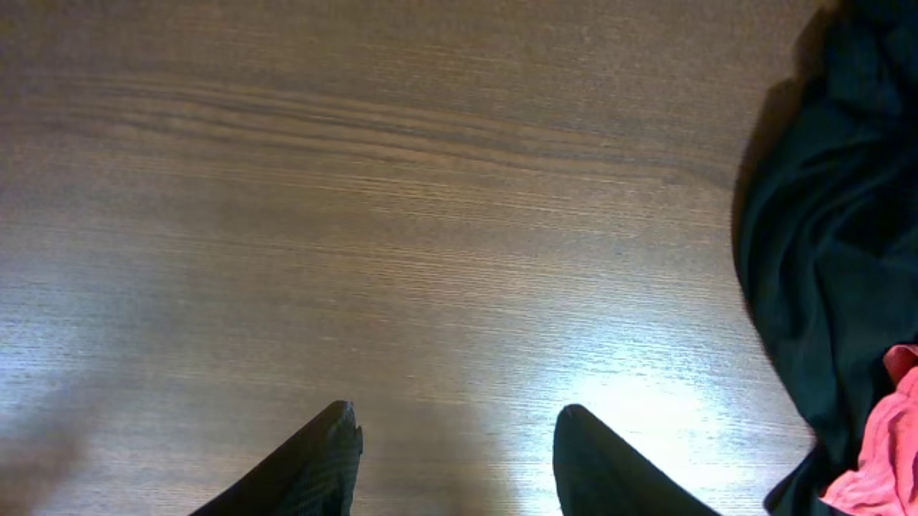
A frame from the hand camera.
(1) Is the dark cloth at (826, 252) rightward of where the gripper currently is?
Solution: Yep
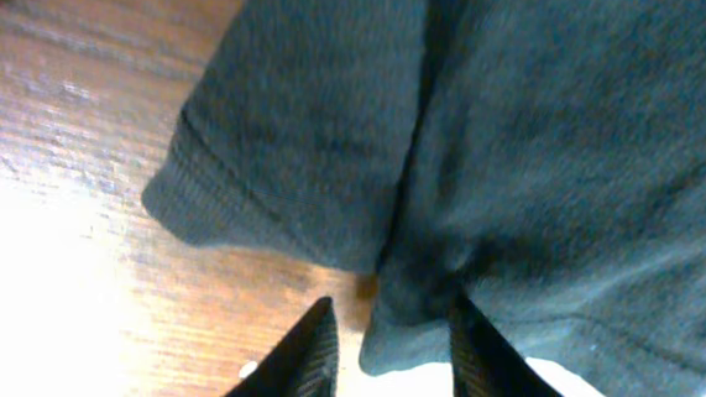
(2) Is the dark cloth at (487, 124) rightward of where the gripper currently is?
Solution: Yep
